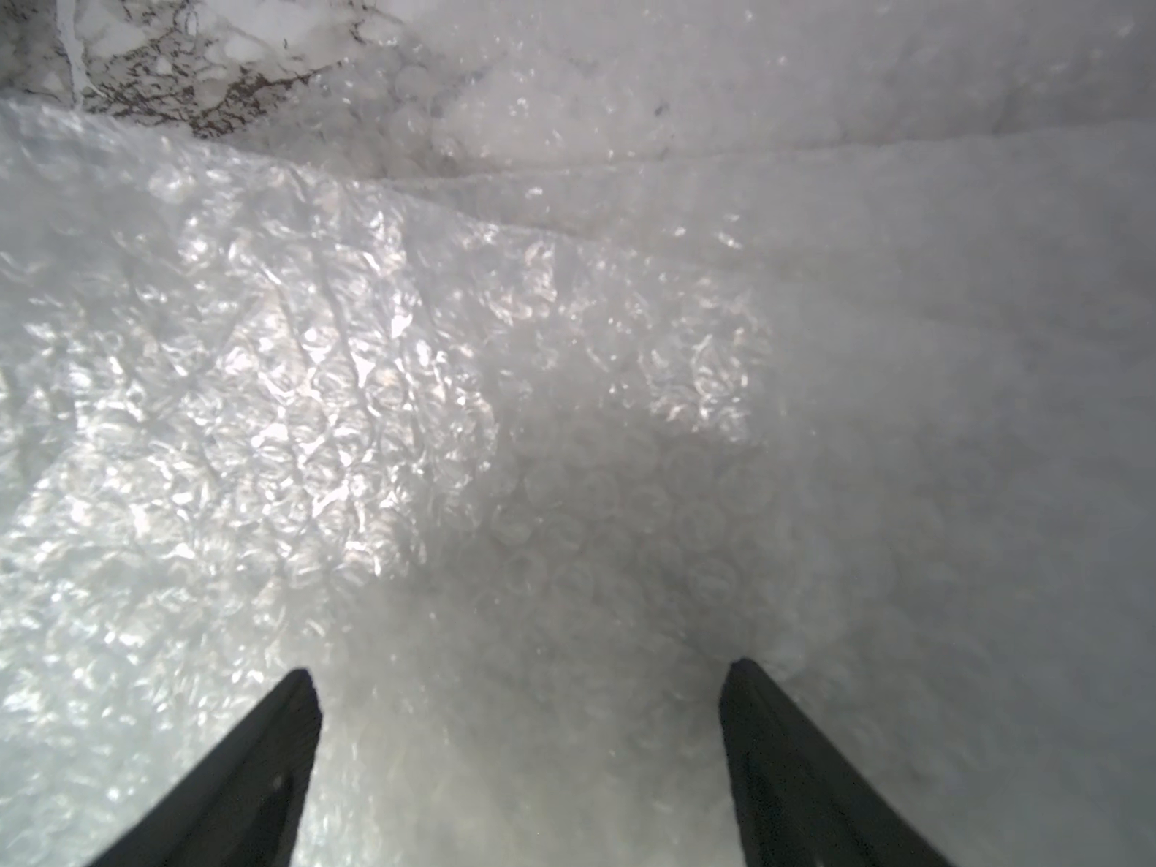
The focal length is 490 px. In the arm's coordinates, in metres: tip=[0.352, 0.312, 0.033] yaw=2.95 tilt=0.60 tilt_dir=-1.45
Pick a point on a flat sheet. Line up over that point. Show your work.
Flat sheet: pixel (354, 418)
Spot straight below the gripper: (525, 668)
Gap right in the picture ≈ -0.040 m
Gap up in the picture ≈ 0.054 m
Picture right, in the arm's axes = (cos(yaw), sin(yaw)) = (cos(2.95), sin(2.95)) = (-0.982, 0.190)
Picture up, in the arm's axes = (-sin(yaw), cos(yaw)) = (-0.190, -0.982)
Move = gap right × picture right + gap up × picture up = -0.040 × (-0.982, 0.190) + 0.054 × (-0.190, -0.982) = (0.029, -0.061) m
Goal = tip + move = (0.352, 0.312) + (0.029, -0.061) = (0.381, 0.251) m
Length of the move = √(0.029² + (-0.061)²) = 0.068 m
Lined up before moving (within 0.02 m)? 0.068 ≥ 0.02, so no
